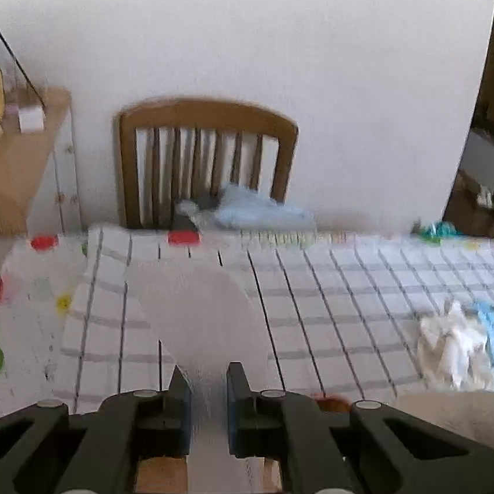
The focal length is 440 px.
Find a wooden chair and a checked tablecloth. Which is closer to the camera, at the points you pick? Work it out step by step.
Wooden chair: at (207, 154), depth: about 113.6 cm
Checked tablecloth: at (387, 288), depth: about 51.9 cm
Compare the depths: 51.9 < 113.6
Closer to the camera: checked tablecloth
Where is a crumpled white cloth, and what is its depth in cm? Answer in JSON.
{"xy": [451, 346], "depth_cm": 41.1}
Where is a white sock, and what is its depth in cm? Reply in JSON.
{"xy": [201, 311], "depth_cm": 15.4}
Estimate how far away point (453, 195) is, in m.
2.49
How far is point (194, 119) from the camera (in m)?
1.04
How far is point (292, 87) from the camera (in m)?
1.10
